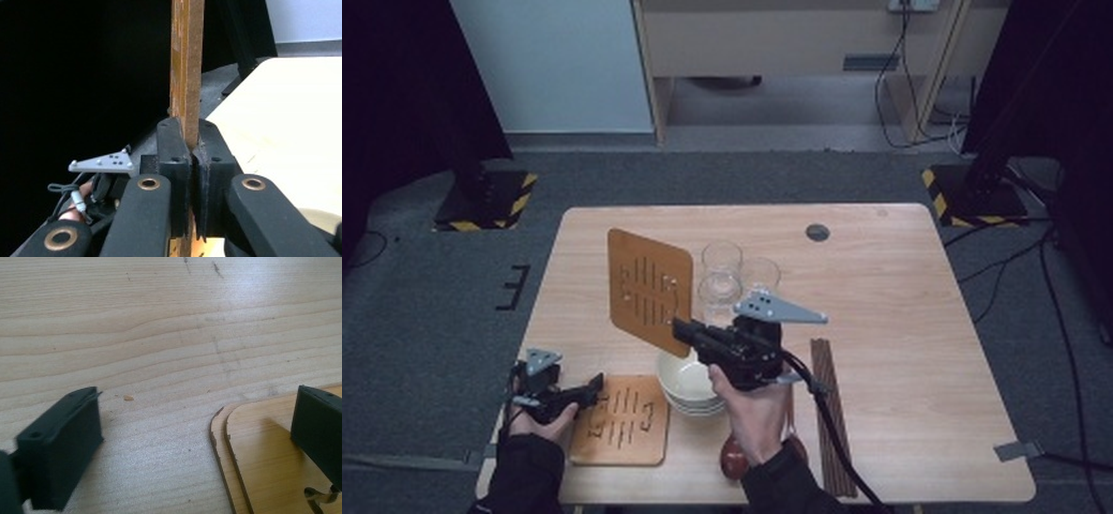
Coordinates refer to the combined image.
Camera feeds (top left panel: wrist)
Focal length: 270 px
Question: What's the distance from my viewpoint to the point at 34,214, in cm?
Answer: The point at 34,214 sits about 122.2 centimetres away.

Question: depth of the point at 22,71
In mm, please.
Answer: Its depth is about 1074 millimetres.

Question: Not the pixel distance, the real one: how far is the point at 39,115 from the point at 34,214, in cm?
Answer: Estimated: 45.7 centimetres.

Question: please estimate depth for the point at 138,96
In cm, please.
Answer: Depth: 146.5 centimetres.

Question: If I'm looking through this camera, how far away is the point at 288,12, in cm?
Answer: That's 160.0 centimetres.

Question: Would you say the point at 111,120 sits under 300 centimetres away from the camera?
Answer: yes

